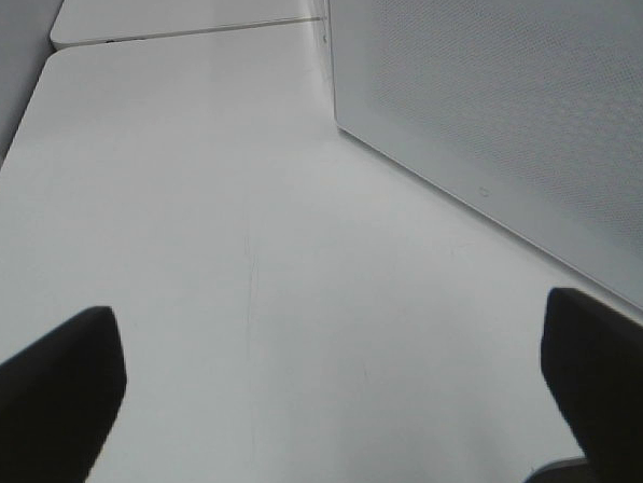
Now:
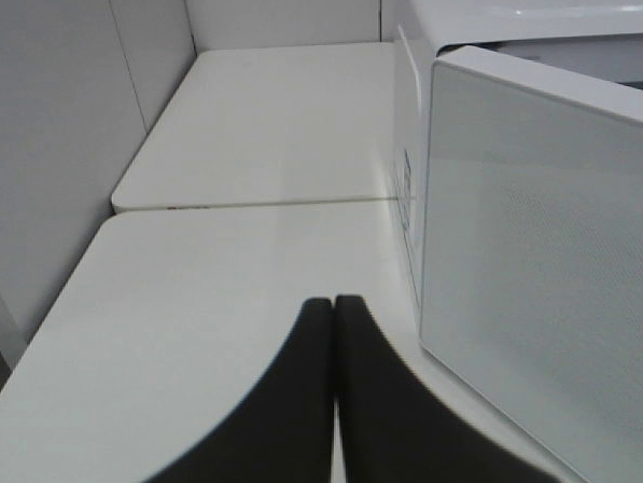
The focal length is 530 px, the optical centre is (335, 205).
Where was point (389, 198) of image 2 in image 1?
[312, 19]
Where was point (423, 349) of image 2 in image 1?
[340, 130]
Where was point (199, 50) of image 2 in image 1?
out of view
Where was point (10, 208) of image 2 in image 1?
out of view
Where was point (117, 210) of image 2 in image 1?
[58, 47]
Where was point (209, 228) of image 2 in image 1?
[148, 55]
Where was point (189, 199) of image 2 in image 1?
[125, 33]
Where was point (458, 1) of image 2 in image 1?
out of view
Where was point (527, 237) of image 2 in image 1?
[399, 9]
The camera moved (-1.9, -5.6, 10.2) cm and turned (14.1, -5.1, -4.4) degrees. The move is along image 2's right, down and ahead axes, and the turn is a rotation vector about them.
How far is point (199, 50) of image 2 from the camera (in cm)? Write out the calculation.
Match in image 1: out of view, so can't triangulate
Depth ~ 110.6 cm
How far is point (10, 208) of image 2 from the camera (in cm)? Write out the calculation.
Match in image 1: out of view, so can't triangulate
Depth ~ 48.3 cm
